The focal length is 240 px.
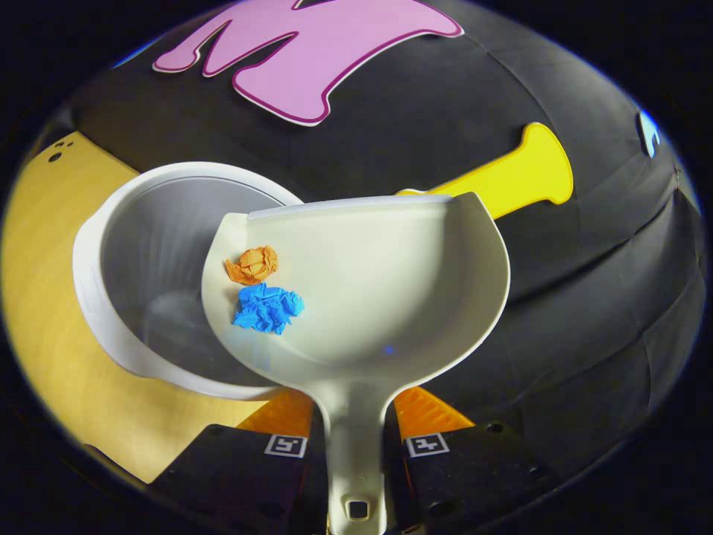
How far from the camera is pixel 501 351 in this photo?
42.5 centimetres

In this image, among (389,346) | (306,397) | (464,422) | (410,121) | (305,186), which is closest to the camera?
(464,422)

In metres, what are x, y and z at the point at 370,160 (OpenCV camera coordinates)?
(0.016, -0.138, 0.244)

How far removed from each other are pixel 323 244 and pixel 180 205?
134mm

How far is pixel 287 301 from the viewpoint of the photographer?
152 mm

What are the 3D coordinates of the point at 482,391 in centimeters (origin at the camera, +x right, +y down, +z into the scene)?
(30.2, 33.1, 43.5)

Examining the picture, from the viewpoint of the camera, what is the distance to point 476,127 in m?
0.187

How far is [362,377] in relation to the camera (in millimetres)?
124

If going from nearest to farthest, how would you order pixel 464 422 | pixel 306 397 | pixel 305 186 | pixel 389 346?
pixel 464 422
pixel 306 397
pixel 389 346
pixel 305 186

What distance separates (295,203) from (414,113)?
166 millimetres

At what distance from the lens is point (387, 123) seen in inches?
8.15

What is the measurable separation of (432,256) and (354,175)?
162mm

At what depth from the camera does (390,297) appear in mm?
158

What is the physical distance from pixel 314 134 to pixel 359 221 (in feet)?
0.488

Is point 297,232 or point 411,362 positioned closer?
point 411,362

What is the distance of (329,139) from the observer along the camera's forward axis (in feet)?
0.754

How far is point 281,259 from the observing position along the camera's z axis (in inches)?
6.83

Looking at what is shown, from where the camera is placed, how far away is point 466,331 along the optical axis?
0.124m

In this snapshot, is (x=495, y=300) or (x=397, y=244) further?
(x=397, y=244)

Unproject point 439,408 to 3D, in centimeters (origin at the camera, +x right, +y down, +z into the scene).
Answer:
(4.0, 7.7, 9.1)

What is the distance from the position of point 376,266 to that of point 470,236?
73mm

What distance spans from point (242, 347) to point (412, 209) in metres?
0.157

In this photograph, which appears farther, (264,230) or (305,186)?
(305,186)
